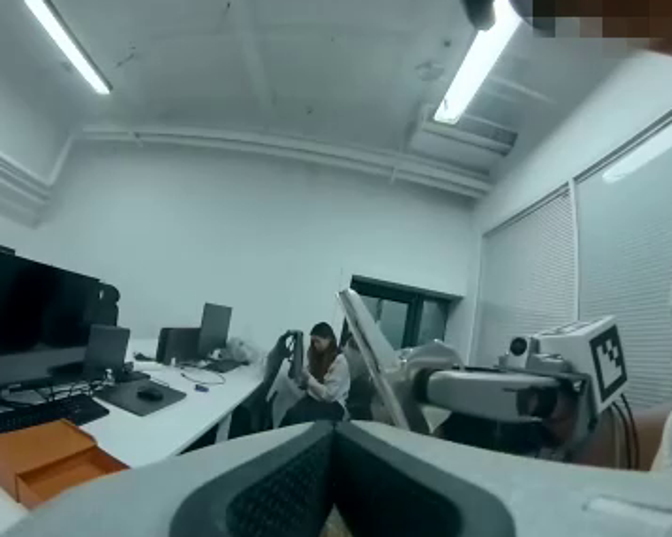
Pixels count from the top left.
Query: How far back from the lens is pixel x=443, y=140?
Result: 254.2 centimetres.
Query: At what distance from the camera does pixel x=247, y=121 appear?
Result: About 328.4 centimetres from the camera.
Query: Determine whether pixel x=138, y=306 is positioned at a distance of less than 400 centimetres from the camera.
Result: Yep
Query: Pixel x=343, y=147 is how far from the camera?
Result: 264.1 centimetres from the camera.
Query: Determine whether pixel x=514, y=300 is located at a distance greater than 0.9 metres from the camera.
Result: Yep
